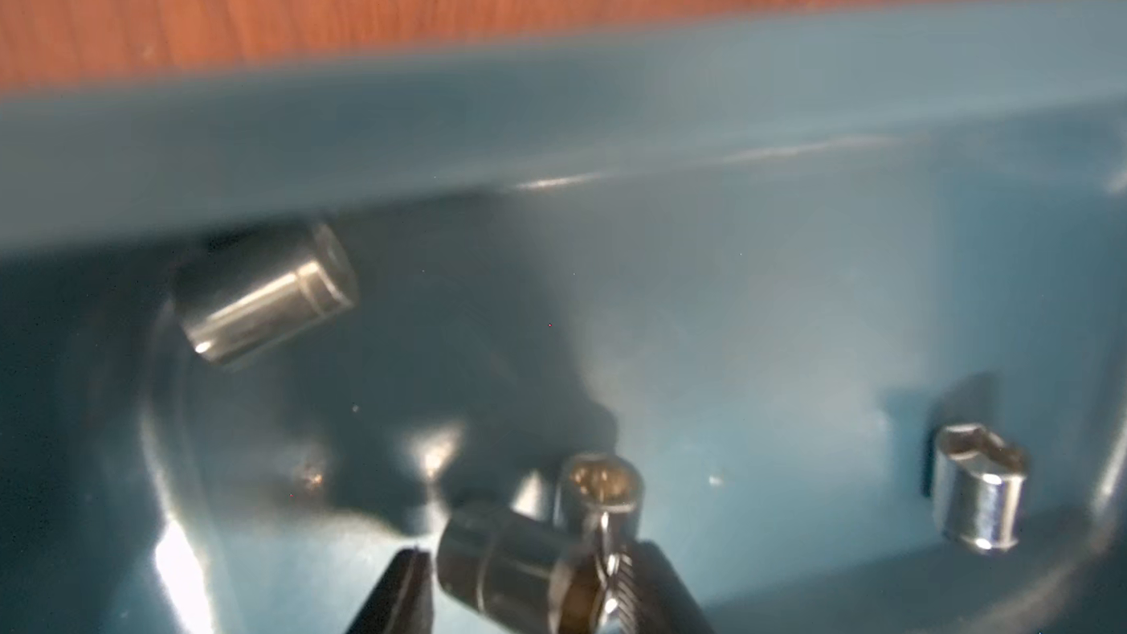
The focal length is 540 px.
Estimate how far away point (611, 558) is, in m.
0.092
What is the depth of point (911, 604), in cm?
14.0
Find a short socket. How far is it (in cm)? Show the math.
Position in the image: (523, 572)
Edges: (445, 529), (601, 614)
Apparent span = √((601 - 445)² + (614 - 529)²) = 178 px
Real span ≈ 3.0 cm
Distance from the camera = focal length · real span / apparent span = 540 · 3.0 / 178 = 9.1 cm
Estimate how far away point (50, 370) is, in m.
0.077
